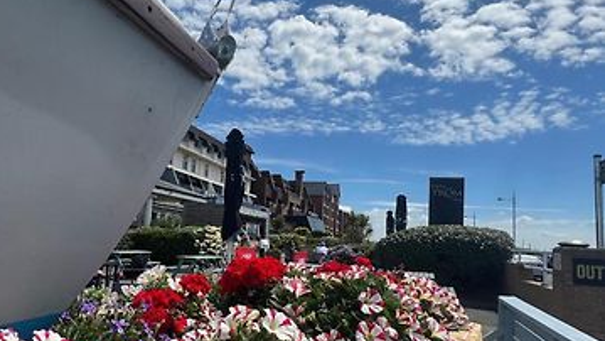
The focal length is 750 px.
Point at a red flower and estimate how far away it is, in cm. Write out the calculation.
Location: (251, 274)
Endpoints: (219, 282), (283, 265)
Apparent size = √((283 − 219)² + (282 − 265)²) = 66 px
Physical size ≈ 10.5 cm
Distance = focal length × physical size ÷ apparent size = 750 × 10.5 ÷ 66 = 119.3 cm
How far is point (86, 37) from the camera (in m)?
1.016
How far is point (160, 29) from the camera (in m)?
1.061
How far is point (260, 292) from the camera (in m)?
1.197
